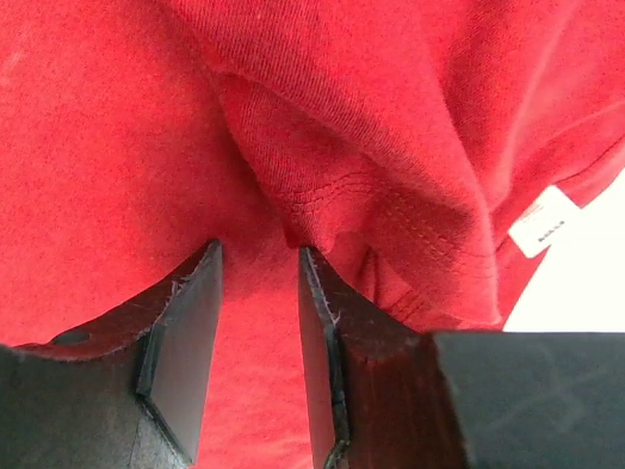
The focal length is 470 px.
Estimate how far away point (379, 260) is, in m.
0.170
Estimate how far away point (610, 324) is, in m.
0.302
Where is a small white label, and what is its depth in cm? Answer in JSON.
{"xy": [554, 211], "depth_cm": 18.6}
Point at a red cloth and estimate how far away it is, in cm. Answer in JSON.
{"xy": [131, 86], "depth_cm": 11.5}
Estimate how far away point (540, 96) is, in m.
0.165
